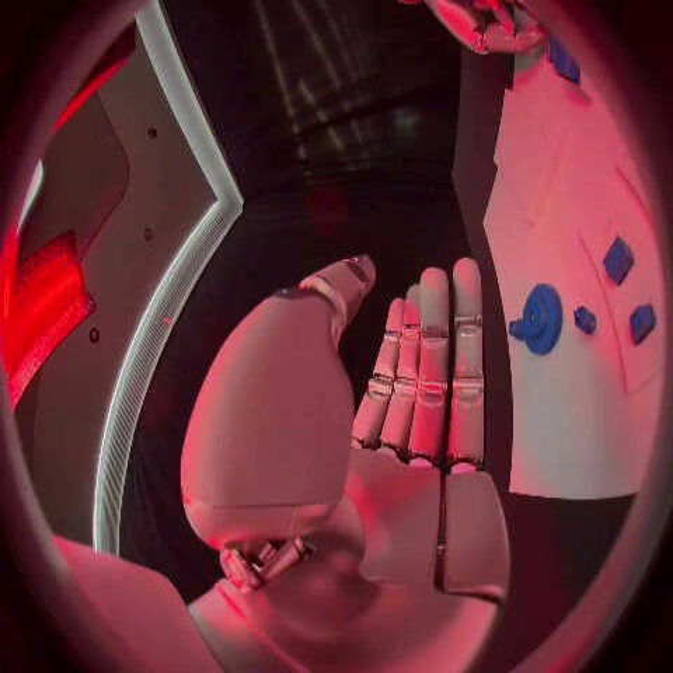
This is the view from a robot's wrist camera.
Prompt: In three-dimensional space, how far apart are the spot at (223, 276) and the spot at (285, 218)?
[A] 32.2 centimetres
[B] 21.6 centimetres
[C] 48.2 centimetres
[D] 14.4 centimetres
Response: C

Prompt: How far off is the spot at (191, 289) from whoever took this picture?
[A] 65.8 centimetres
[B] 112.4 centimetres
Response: B

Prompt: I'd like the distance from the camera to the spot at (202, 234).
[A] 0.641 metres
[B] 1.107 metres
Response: B

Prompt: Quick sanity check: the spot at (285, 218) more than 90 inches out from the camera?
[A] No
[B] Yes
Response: A

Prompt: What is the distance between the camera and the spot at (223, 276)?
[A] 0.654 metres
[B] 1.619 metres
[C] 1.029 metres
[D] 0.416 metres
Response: C

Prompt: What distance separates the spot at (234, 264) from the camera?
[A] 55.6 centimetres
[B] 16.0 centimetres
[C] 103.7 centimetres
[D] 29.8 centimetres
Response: C

